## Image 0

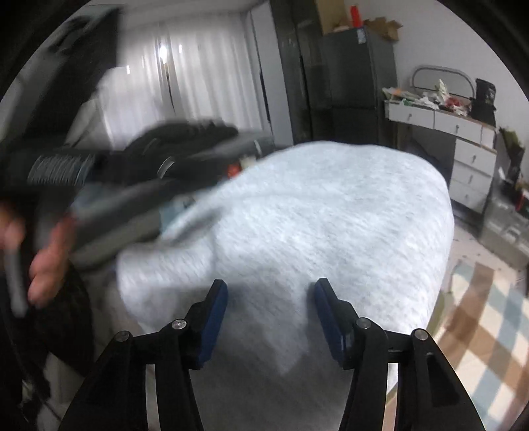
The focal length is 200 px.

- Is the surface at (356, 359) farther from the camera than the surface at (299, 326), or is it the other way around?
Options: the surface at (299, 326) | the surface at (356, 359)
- the surface at (299, 326)
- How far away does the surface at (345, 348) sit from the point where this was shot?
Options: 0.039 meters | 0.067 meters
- 0.067 meters
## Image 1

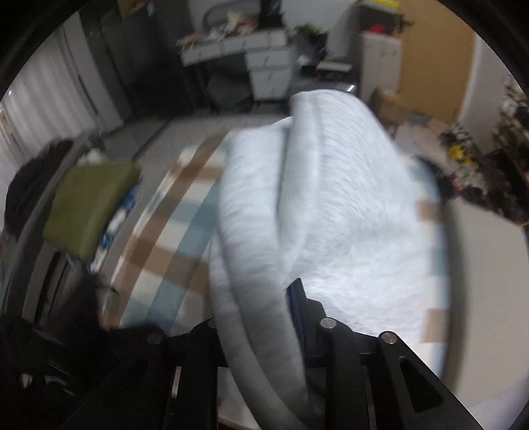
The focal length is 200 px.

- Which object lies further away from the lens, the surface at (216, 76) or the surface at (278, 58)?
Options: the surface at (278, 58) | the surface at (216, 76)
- the surface at (216, 76)
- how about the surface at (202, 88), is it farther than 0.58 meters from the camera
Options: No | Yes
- Yes
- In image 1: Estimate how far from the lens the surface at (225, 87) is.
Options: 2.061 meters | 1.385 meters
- 1.385 meters
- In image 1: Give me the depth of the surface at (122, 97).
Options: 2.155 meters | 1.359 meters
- 1.359 meters
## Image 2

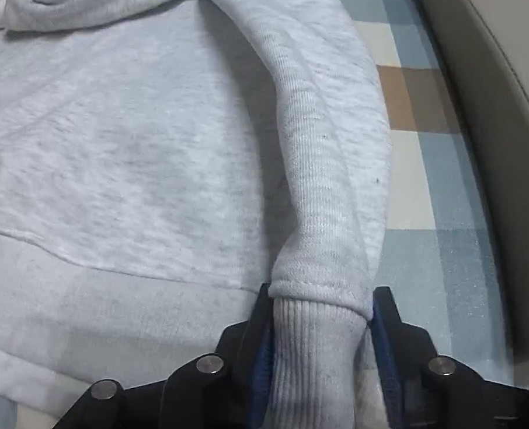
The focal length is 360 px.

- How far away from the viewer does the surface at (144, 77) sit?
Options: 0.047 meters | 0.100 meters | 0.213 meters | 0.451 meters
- 0.213 meters
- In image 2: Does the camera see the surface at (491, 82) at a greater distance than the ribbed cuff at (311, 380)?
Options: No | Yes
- Yes
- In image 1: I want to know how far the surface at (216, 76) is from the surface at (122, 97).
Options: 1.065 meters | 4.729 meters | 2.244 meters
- 1.065 meters
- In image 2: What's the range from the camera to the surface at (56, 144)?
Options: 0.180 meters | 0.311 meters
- 0.180 meters
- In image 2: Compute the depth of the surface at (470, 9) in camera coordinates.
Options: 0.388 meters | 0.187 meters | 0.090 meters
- 0.187 meters
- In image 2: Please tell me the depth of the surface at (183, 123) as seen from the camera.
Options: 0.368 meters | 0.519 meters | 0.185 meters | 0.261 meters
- 0.185 meters
